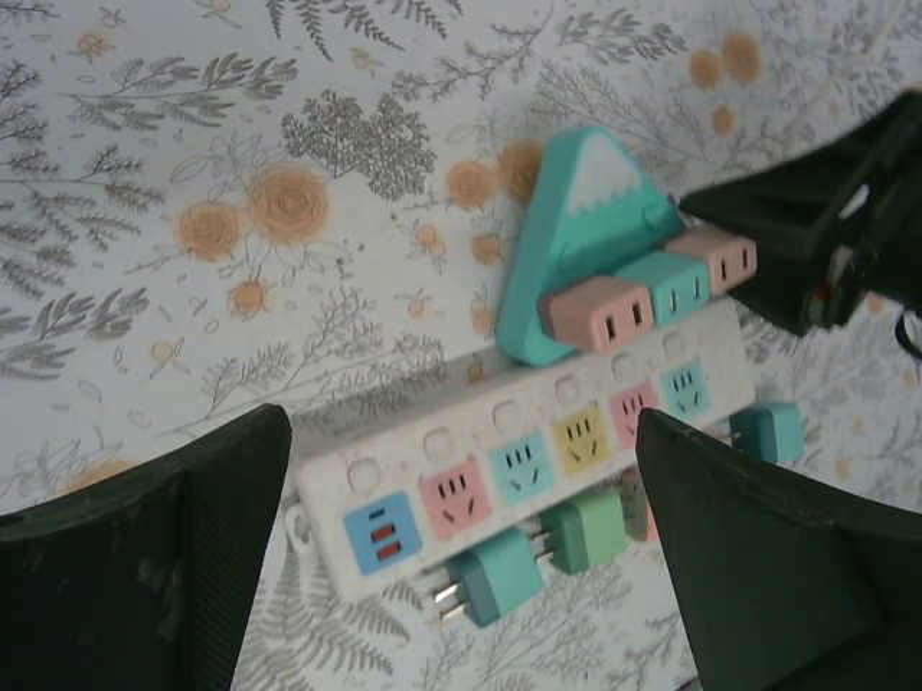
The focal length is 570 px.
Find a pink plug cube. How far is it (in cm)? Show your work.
Pixel: (728, 252)
Opposite edges: (691, 229), (746, 280)
Size in pixels = sqrt((746 - 691)^2 + (280 - 229)^2) = 75 px
Real size ≈ 4.3 cm
Depth = focal length * real size / size in pixels = 570 * 4.3 / 75 = 32.7 cm
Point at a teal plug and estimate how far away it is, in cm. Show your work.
Pixel: (497, 575)
Opposite edges: (471, 549), (503, 613)
Size in pixels = sqrt((503 - 471)^2 + (613 - 549)^2) = 72 px
Real size ≈ 4.1 cm
Depth = focal length * real size / size in pixels = 570 * 4.1 / 72 = 32.5 cm
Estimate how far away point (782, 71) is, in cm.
44.1
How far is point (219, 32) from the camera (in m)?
0.285
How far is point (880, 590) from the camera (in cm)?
6.1
